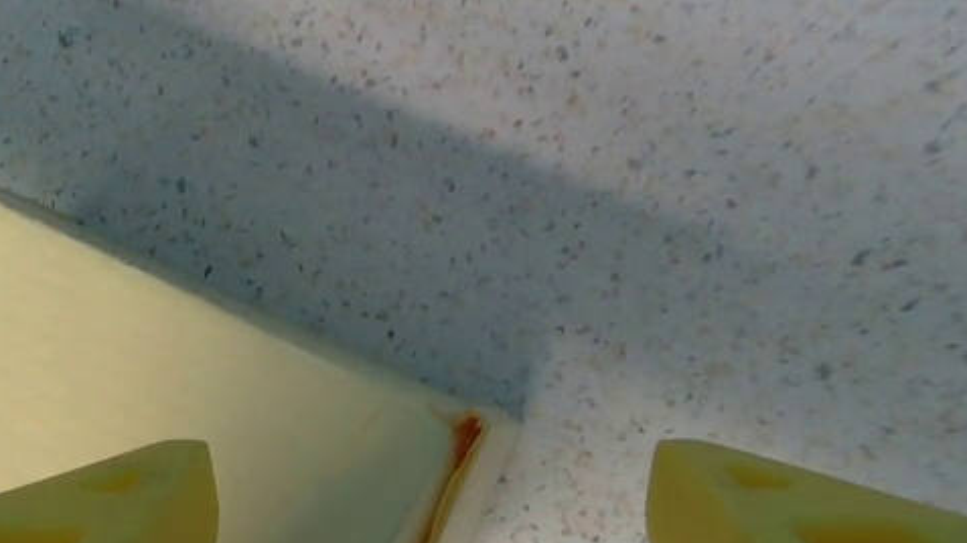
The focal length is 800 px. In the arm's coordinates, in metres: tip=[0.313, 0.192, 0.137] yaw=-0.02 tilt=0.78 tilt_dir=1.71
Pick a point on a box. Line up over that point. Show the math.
Box: pixel (114, 339)
Going straight down, the gripper lands at: (453, 472)
Gap right in the image ≈ -0.052 m
Gap up in the image ≈ 0.019 m
Image right, in the arm's axes = (cos(yaw), sin(yaw)) = (cos(-0.02), sin(-0.02)) = (1.000, -0.020)
Image up, in the arm's axes = (-sin(yaw), cos(yaw)) = (0.020, 1.000)
Move = gap right · image right + gap up · image up = -0.052 · (1.000, -0.020) + 0.019 · (0.020, 1.000) = (-0.052, 0.020) m
Goal = tip + move = (0.313, 0.192) + (-0.052, 0.020) = (0.261, 0.212) m
Distance to move = √((-0.052)² + 0.020²) = 0.056 m
Lined up before moving (within 0.02 m)? 0.056 ≥ 0.02, so no
